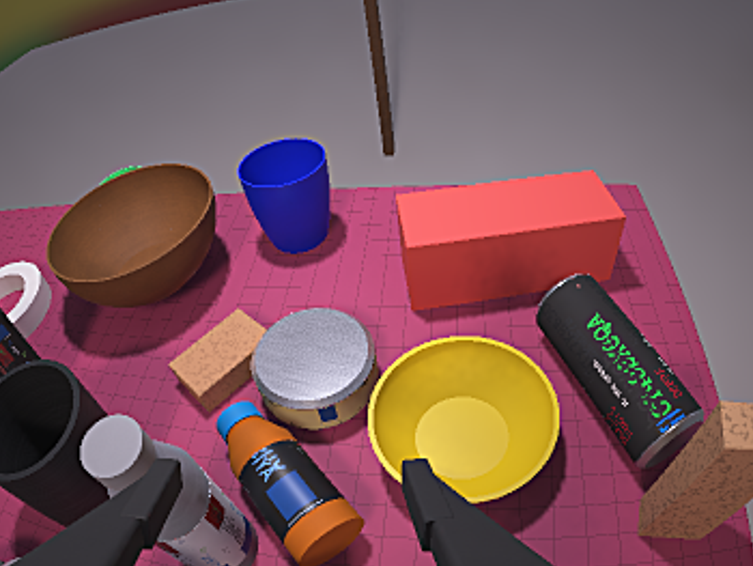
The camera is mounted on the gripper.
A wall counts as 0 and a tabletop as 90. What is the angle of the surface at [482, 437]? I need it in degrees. 90
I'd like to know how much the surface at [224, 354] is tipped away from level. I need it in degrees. 1
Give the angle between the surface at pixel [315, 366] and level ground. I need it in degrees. 0
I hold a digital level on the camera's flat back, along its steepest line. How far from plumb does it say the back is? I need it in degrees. 45
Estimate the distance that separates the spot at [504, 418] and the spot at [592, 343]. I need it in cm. 7
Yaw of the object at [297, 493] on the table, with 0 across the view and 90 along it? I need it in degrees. 50
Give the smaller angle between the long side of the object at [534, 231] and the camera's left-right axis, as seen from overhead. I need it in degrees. 5
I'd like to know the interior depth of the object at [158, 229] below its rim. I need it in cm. 7
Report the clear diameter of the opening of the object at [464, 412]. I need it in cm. 11
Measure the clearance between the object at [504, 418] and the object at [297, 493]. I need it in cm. 3
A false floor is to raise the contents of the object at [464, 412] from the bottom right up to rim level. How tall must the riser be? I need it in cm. 3
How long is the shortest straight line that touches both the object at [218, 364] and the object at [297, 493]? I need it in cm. 3
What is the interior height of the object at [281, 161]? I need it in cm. 7
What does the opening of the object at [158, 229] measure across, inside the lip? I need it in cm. 16
